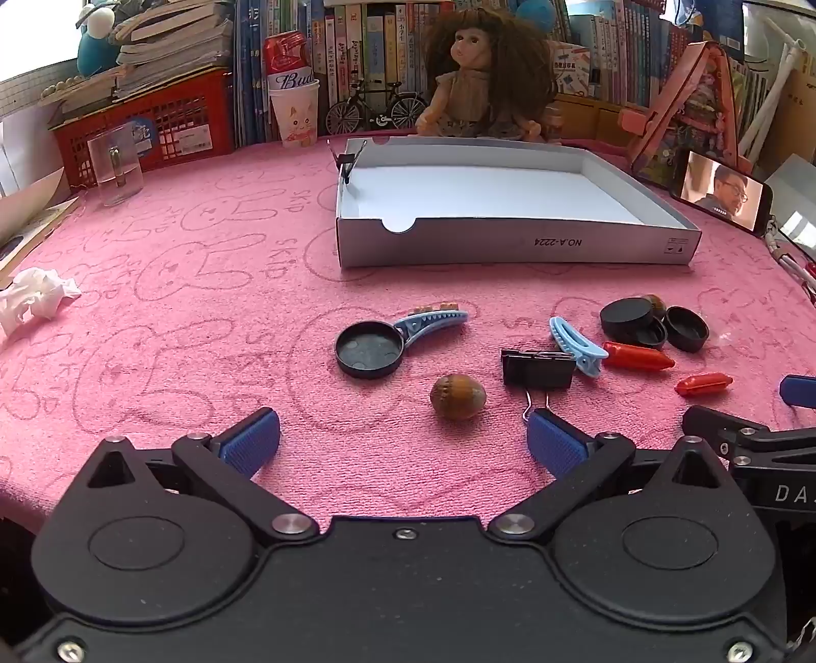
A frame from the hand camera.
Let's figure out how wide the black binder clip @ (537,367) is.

19 mm

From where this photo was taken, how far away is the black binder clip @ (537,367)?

166 mm

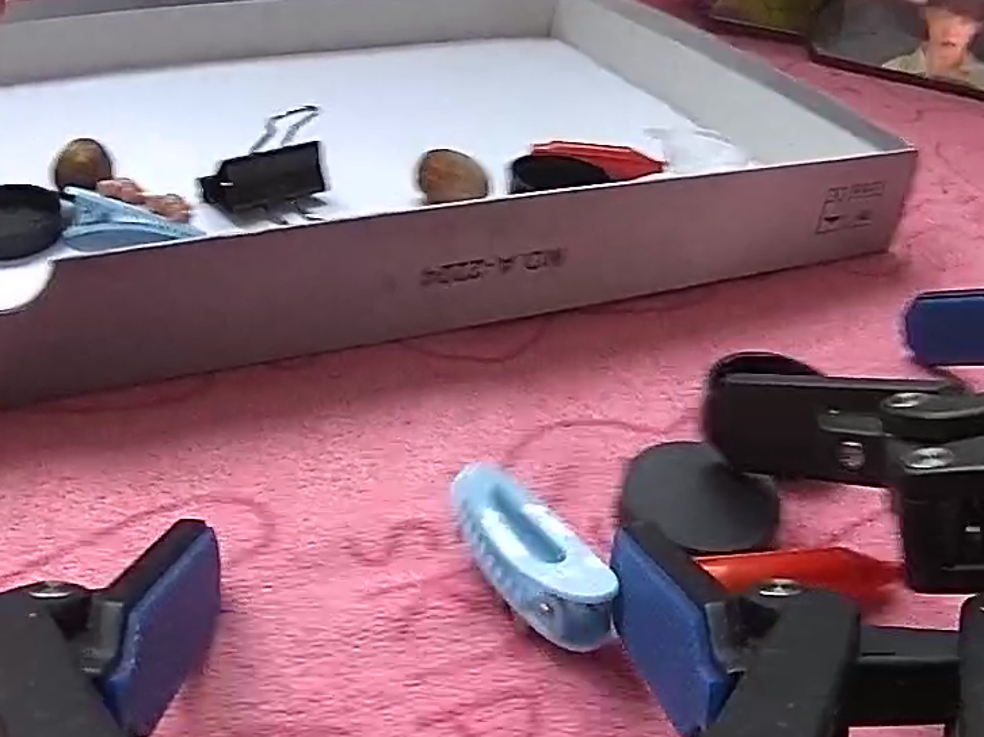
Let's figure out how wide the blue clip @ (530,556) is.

16 mm

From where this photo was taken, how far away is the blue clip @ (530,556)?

162 mm

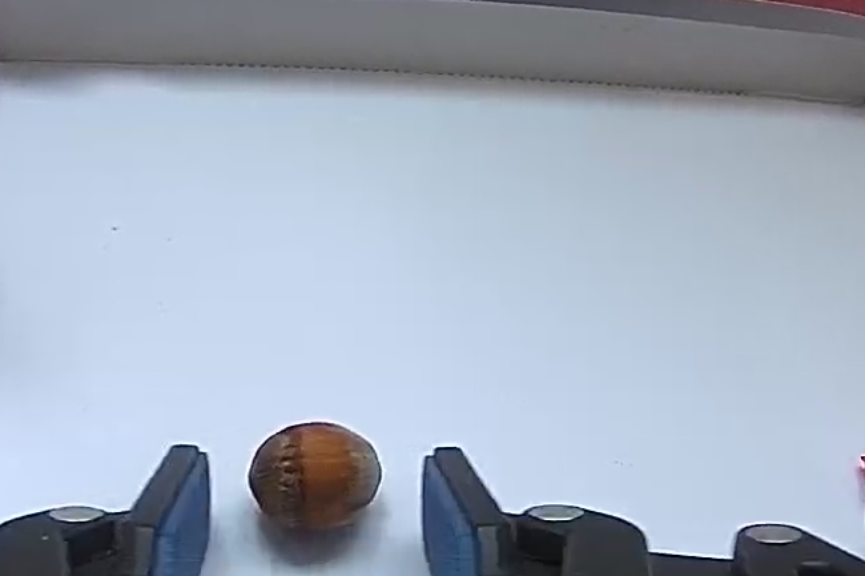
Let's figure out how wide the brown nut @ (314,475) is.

23 mm

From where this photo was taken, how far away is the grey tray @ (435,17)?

280 mm

